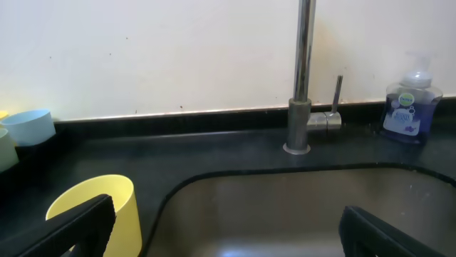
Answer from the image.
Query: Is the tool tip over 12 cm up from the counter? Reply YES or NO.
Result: YES.
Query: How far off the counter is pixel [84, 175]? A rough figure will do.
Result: Its height is 0 cm.
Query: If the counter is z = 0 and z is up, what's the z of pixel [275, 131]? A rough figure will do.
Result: It's 0 cm up.
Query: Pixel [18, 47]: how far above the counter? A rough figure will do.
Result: Its height is 21 cm.
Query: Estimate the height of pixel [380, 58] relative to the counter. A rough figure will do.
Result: Its height is 13 cm.
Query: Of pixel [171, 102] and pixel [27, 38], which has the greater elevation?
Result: Pixel [27, 38] is higher.
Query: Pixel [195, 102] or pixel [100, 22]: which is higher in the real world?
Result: It's pixel [100, 22].
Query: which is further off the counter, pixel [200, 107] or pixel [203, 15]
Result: Pixel [203, 15] is higher.
